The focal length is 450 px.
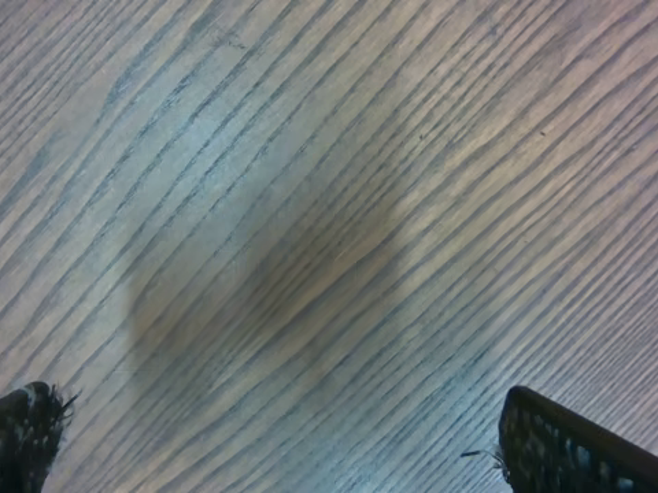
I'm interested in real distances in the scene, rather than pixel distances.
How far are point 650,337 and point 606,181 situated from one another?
0.073 metres

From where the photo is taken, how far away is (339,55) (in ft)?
0.600

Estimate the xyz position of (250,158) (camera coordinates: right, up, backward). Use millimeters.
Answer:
(-33, 36, -181)

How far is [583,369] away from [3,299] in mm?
253

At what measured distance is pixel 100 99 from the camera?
0.171 meters

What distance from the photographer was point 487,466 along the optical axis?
20.6cm

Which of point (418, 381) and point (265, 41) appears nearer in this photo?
point (265, 41)

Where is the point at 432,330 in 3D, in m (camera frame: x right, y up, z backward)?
(0.044, -0.037, -0.198)

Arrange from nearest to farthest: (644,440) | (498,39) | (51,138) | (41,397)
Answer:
(41,397)
(51,138)
(498,39)
(644,440)

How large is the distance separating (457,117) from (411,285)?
0.241 ft

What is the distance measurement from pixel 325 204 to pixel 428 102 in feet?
0.198

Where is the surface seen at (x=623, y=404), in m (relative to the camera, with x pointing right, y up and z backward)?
(0.132, -0.072, -0.213)

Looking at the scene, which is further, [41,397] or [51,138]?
[51,138]

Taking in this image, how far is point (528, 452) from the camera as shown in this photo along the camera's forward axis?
9.0 cm

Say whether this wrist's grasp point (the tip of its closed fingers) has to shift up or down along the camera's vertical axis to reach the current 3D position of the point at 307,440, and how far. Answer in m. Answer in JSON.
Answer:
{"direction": "down", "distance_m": 0.050}

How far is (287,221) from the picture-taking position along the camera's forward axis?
0.185 meters

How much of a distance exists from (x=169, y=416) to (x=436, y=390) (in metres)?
0.117

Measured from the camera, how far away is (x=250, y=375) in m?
0.188

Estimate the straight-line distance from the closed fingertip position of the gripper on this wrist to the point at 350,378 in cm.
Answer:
10.4

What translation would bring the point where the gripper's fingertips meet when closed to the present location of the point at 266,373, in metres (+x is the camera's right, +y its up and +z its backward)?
(-0.018, -0.020, -0.095)

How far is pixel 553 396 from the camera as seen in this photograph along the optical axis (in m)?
0.208

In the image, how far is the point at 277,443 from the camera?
192 millimetres

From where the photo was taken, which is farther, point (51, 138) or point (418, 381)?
point (418, 381)

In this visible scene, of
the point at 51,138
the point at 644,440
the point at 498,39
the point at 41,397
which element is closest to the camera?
the point at 41,397

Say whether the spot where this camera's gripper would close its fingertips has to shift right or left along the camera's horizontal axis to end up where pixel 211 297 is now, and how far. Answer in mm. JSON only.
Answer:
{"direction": "left", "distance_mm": 40}

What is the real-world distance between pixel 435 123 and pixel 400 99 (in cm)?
1.8

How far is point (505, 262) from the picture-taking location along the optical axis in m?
0.200
